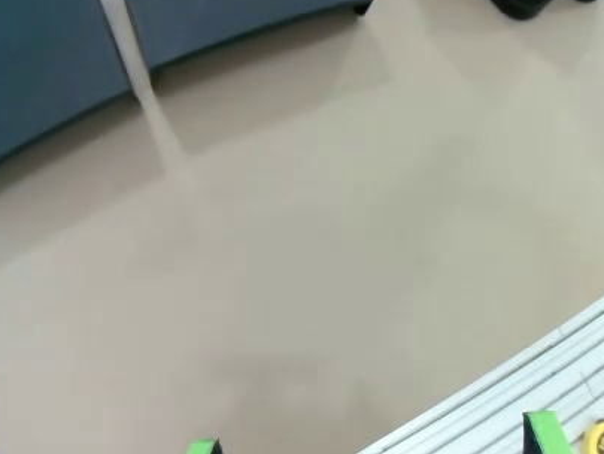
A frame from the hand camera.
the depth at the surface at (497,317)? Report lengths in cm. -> 46.7
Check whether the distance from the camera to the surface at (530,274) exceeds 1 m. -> no
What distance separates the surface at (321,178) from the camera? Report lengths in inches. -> 19.4
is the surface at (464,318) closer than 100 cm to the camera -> yes
